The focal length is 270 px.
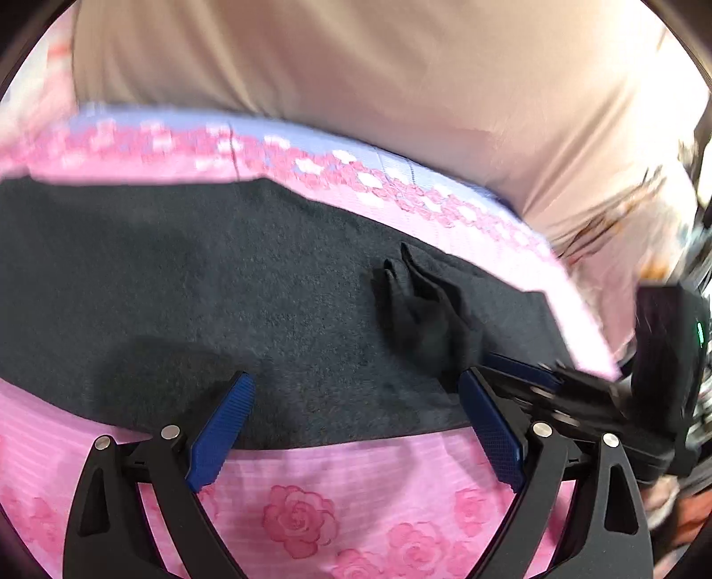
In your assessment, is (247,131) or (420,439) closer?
(420,439)

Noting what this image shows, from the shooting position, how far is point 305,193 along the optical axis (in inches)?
10.67

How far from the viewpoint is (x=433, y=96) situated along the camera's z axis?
12.83 inches

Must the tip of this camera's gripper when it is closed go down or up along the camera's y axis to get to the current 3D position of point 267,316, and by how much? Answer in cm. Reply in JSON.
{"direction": "up", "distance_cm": 2.5}

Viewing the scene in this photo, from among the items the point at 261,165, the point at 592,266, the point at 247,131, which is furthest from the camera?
the point at 592,266

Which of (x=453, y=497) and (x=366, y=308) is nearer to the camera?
(x=453, y=497)

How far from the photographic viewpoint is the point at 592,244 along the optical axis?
566 mm

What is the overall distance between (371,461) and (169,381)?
0.113m

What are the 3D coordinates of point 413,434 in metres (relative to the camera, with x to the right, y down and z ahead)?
(0.034, 0.081, 0.150)

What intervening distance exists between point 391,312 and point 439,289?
0.045 metres

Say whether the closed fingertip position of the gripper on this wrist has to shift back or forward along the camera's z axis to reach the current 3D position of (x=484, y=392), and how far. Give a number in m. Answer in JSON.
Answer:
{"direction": "back", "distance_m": 0.040}

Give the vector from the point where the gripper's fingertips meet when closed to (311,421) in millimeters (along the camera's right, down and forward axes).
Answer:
(-24, 28, 1)

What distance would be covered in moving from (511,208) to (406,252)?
53.5 centimetres

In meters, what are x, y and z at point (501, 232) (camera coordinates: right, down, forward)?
(0.282, -0.132, 0.477)

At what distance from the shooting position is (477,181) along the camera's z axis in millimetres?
558

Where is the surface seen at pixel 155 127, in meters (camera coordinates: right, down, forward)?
(-0.288, -0.245, 0.252)

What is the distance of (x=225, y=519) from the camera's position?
0.082 metres

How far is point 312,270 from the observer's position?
7.88 inches

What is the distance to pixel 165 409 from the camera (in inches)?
3.86

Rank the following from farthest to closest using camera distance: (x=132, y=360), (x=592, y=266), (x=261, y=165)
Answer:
(x=592, y=266) > (x=261, y=165) > (x=132, y=360)

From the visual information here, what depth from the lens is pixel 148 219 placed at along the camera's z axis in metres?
0.153

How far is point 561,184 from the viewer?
1.560 ft

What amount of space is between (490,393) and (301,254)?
0.535ft

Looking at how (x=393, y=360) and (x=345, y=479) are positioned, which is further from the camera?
(x=393, y=360)

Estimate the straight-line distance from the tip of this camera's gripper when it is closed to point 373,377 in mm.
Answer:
38

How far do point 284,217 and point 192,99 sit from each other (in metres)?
0.351

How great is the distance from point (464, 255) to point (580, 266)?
569 millimetres
